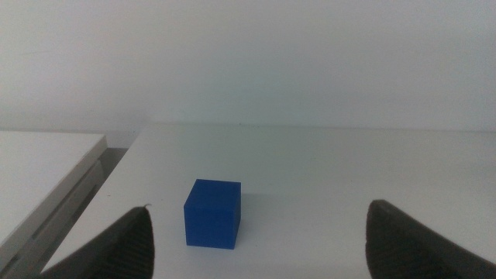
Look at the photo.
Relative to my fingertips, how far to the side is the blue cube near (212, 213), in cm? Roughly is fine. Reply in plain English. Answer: Centering the tool tip on the blue cube near (212, 213) calls for a sideways translation of 4 cm left.
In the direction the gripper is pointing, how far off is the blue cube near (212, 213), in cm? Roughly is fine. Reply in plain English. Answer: The remaining forward travel before the fingers are even with the blue cube near (212, 213) is 19 cm.
